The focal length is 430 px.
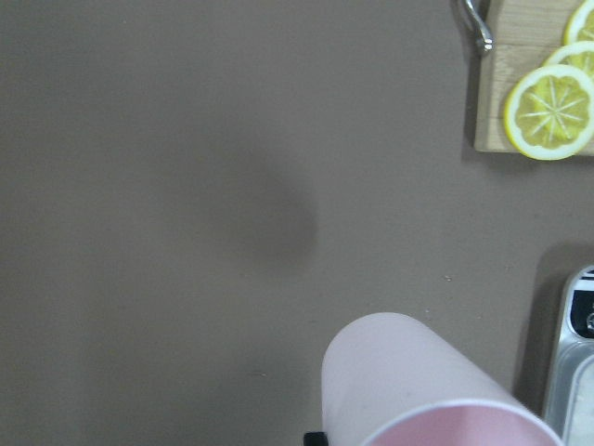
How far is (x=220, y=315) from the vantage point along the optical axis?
289 millimetres

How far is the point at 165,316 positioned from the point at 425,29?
0.822ft

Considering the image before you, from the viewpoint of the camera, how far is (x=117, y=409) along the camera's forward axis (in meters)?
0.291

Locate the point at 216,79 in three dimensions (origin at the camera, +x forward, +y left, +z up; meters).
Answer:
(0.269, 0.050, 0.091)

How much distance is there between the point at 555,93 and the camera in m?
0.261

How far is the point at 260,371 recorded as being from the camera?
0.296 m

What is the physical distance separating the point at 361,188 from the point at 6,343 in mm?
253

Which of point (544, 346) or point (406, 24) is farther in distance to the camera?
point (544, 346)

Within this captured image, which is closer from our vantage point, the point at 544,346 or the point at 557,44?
the point at 557,44

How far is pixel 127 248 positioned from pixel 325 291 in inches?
5.21

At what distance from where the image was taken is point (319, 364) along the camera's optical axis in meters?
0.299

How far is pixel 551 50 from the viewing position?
0.264 meters

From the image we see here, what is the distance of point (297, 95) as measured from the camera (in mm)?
274

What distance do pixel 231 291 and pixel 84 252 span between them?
0.096m

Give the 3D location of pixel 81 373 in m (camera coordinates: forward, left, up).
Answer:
(0.285, 0.143, -0.098)

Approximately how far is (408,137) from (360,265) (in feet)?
0.297

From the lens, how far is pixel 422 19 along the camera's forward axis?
0.898ft

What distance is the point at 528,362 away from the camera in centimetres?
31.2

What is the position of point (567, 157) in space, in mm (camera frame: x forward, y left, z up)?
(295, -185, 47)

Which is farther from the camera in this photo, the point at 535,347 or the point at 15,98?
the point at 535,347

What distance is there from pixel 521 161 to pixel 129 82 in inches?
10.23
